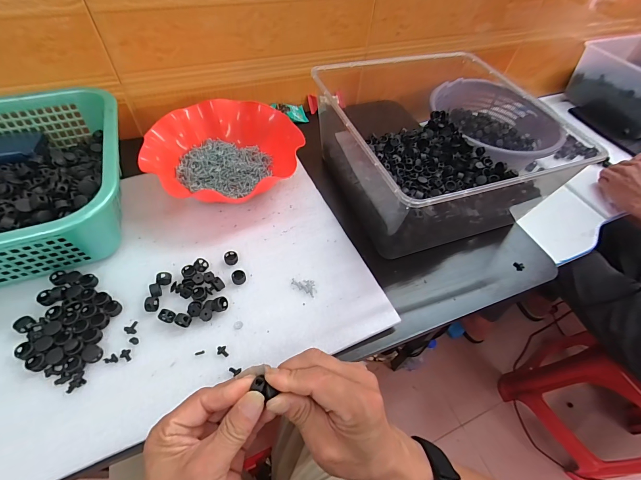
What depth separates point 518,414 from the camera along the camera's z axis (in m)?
1.024

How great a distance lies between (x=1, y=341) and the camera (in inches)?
12.94

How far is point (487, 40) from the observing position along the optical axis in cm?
83.6

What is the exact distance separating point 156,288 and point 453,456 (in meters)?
1.127

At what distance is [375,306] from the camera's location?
384mm

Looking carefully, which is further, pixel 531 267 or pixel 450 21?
pixel 450 21

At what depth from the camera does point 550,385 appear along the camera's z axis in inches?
37.28

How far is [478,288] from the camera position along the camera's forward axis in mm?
429

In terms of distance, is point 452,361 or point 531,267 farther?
point 452,361

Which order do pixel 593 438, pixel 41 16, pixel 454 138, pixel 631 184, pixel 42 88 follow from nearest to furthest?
pixel 41 16, pixel 42 88, pixel 454 138, pixel 631 184, pixel 593 438

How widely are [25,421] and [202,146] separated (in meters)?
0.405

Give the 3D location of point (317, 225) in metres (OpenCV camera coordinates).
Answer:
(-0.004, -0.022, 0.463)

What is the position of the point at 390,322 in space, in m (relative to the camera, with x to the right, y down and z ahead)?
(0.083, 0.099, 0.371)

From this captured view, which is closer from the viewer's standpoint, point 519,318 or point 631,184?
point 631,184

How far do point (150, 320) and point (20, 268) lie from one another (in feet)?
0.509

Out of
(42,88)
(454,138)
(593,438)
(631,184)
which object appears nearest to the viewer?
(42,88)

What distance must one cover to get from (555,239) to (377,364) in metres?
0.693

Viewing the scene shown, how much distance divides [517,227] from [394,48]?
46.3 cm

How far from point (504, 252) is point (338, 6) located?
509 millimetres

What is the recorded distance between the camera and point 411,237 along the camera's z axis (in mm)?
402

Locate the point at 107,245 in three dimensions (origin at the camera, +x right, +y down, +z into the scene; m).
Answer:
(-0.269, 0.007, 0.392)

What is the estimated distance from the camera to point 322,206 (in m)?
0.487

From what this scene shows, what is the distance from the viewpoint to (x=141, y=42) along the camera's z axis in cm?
47.4
